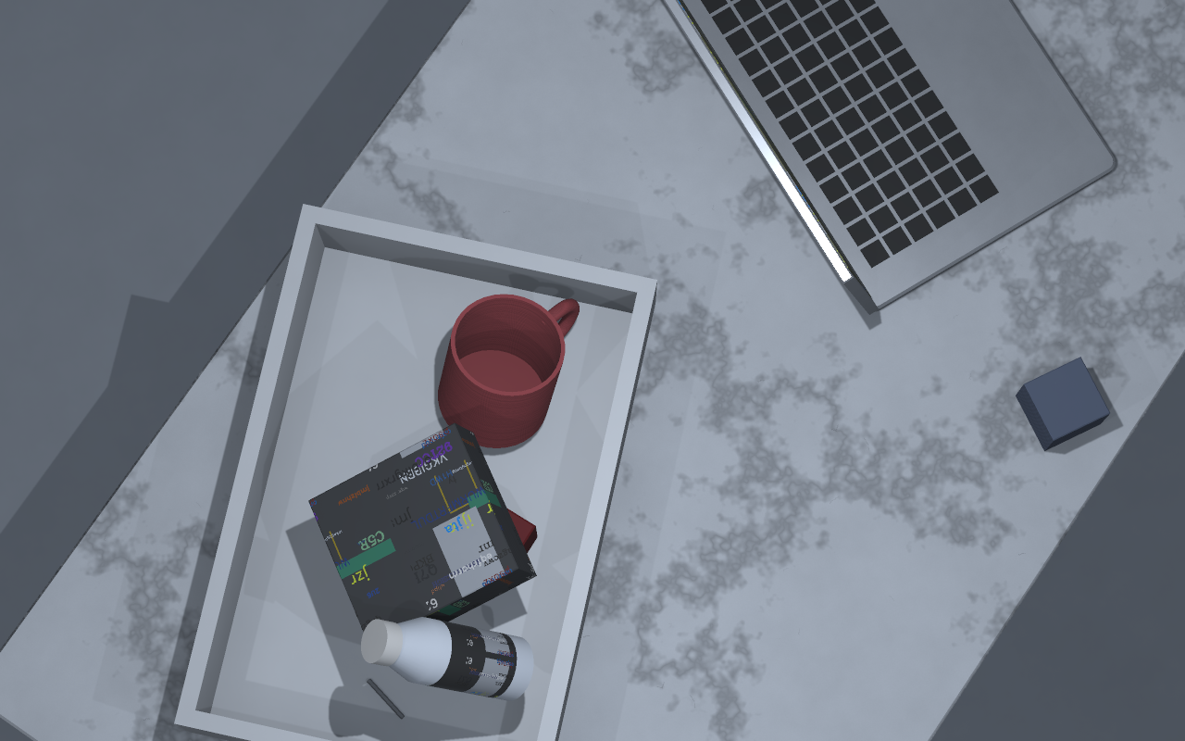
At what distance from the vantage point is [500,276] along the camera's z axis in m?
2.143

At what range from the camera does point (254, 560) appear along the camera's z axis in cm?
213.1

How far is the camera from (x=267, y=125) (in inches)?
120.24

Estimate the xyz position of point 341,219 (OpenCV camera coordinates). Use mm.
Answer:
(-180, -108, 2107)

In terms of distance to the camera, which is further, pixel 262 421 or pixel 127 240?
pixel 127 240

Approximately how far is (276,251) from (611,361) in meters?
0.940

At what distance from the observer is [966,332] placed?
7.105 ft

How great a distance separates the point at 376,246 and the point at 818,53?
362mm

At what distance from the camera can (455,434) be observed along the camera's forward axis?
2031mm

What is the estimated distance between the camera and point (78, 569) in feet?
7.000

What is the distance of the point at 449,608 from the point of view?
2018 mm

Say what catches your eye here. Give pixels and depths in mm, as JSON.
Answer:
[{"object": "laptop", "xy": [899, 125], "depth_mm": 2184}]

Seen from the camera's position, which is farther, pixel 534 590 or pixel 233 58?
pixel 233 58

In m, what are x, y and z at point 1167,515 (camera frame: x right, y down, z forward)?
(0.581, 0.146, 2.970)

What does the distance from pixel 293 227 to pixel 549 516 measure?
0.971 metres

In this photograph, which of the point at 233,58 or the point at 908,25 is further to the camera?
the point at 233,58

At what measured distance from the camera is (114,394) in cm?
299.9

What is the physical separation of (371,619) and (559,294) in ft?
0.960
